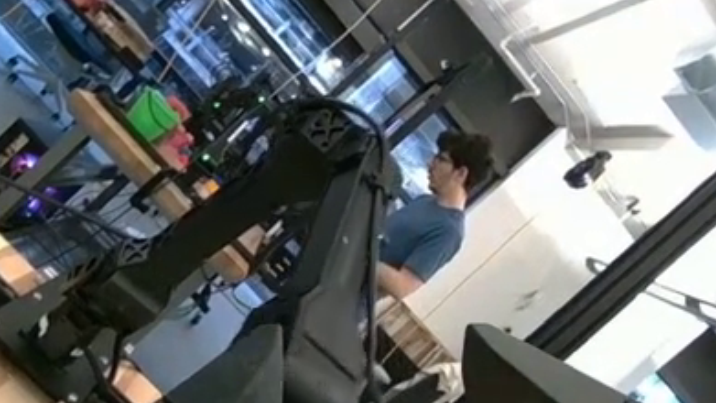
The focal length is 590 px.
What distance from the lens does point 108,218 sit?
2934mm

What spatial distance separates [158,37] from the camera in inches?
165.00

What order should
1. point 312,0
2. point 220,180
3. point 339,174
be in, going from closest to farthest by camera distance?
point 339,174 < point 220,180 < point 312,0

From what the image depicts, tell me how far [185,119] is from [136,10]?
2490mm

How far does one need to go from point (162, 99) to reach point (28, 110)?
8.253 feet

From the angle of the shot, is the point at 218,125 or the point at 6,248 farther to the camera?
the point at 218,125

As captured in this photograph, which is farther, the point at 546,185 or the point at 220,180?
the point at 546,185

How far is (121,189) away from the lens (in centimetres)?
296.5

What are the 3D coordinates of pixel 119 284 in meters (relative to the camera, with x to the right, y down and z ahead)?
(-0.235, 0.082, 0.567)

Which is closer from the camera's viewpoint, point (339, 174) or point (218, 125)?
point (339, 174)

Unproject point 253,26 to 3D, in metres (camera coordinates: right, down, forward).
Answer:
(-0.761, -1.255, 4.349)

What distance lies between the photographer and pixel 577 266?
15.269 feet

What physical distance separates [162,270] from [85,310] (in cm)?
10.2

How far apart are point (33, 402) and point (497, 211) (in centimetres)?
440.3

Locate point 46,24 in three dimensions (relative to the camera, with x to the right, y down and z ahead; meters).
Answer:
(-2.245, -1.270, 4.239)

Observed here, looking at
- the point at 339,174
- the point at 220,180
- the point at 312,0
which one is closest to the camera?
the point at 339,174

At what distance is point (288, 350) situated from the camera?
311 millimetres

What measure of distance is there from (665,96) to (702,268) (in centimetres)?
133.7

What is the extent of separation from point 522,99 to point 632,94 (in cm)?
105.4

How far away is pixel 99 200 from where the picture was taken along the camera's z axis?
2817 millimetres

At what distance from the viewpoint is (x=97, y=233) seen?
278.1 centimetres

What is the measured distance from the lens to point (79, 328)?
0.588 metres

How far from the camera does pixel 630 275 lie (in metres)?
0.639
